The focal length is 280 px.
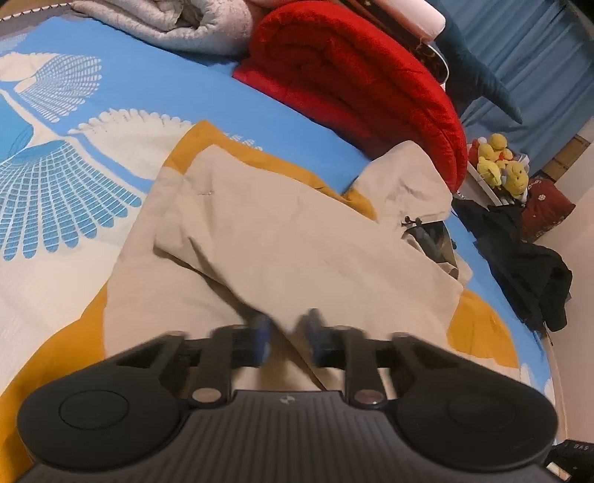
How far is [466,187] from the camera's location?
3.387 ft

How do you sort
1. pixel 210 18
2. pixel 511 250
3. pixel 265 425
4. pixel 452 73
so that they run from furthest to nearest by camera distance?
pixel 511 250, pixel 452 73, pixel 210 18, pixel 265 425

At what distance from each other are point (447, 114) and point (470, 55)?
31.4 cm

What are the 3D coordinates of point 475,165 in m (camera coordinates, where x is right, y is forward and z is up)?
(0.904, 1.086, 0.403)

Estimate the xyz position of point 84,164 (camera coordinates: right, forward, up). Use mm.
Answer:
(-181, 185, 74)

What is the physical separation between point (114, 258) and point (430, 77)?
0.605 metres

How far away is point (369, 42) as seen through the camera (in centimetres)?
37.6

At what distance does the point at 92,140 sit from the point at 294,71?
415mm

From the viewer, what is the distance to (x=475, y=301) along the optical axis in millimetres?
310

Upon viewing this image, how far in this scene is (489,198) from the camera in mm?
1017

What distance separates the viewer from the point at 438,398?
0.054m

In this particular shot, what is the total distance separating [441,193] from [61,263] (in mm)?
572

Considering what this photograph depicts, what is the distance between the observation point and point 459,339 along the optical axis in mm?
273

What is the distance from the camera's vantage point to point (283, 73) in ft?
1.559

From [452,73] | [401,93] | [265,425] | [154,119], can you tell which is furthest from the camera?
[452,73]

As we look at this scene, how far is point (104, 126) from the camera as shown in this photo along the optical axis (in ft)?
0.721

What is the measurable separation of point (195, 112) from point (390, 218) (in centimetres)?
28.9

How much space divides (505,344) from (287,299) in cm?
38.6

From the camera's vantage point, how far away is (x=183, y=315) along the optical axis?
147 millimetres

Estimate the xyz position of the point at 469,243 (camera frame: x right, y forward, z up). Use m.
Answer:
(0.534, 0.700, 0.014)

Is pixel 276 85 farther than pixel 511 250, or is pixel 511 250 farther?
pixel 511 250

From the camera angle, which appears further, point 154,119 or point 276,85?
point 276,85

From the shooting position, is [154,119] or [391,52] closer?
[154,119]
